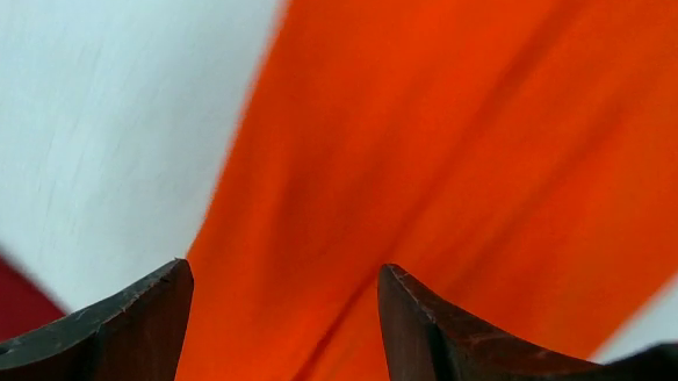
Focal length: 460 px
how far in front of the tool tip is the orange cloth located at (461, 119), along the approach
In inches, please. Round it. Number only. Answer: 3
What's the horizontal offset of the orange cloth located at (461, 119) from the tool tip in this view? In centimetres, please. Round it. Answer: 7 right
